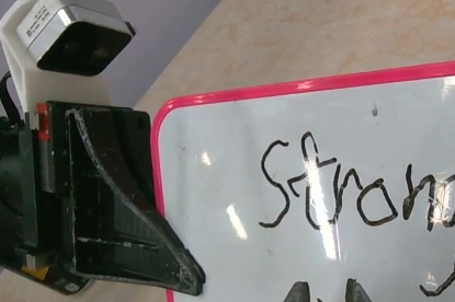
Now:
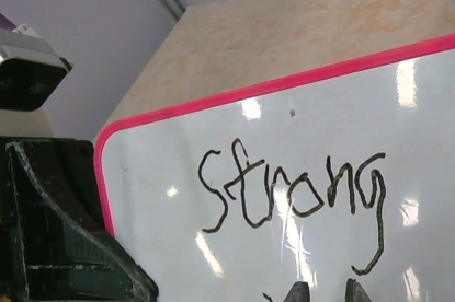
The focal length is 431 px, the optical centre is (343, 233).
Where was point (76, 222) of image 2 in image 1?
[128, 199]
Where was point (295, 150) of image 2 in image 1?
[373, 153]
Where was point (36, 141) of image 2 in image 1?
[95, 110]
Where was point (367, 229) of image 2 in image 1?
[444, 249]
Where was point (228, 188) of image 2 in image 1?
[292, 184]
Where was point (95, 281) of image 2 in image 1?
[142, 261]
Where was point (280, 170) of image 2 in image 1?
[352, 172]
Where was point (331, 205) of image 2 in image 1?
[406, 217]
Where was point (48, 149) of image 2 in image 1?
[107, 119]
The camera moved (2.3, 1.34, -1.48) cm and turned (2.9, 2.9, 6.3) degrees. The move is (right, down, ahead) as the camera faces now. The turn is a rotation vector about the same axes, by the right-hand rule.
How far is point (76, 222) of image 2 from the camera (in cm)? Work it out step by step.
Match in image 1: (128, 199)
Lens distortion: small
Without the rotation = (128, 199) rotated by (-2.9, -2.9, -6.3) degrees = (99, 246)
Shift in y = 246 - 222 = 24 px
Pixels from centre = 246 - 233 = 13 px
Depth = (focal length * move down - pixels from centre * move ahead) / shift = (431 * 1.34 - 13 * (-1.48)) / 24 = (577.54 - (-19.24)) / 24 = 596.78 / 24 = 24.9 cm
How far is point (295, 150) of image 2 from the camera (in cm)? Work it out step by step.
Match in image 1: (373, 153)
Lens distortion: small
Without the rotation = (373, 153) rotated by (-2.9, -2.9, -6.3) degrees = (343, 174)
Shift in x = 343 - 295 = 48 px
Pixels from centre = 343 - 343 = 0 px
Depth = (focal length * move right - pixels from centre * move ahead) / shift = (431 * 2.3 - 0 * (-1.48)) / 48 = (991.3 - 0) / 48 = 991.3 / 48 = 20.7 cm
